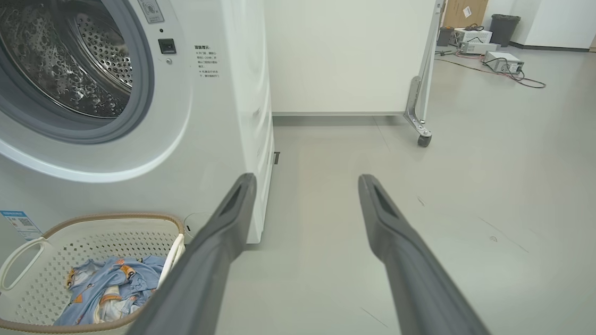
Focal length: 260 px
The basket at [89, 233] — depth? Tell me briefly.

524 millimetres.

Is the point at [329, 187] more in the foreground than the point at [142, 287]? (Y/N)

N

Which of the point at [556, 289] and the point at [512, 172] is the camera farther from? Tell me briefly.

The point at [512, 172] is deeper.

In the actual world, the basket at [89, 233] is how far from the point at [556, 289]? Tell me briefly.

That's roughly 972 millimetres.

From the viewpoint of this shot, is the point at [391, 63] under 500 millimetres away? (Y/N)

N

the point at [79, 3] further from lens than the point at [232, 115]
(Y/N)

Y

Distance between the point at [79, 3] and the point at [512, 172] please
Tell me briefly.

I get 1343 millimetres.

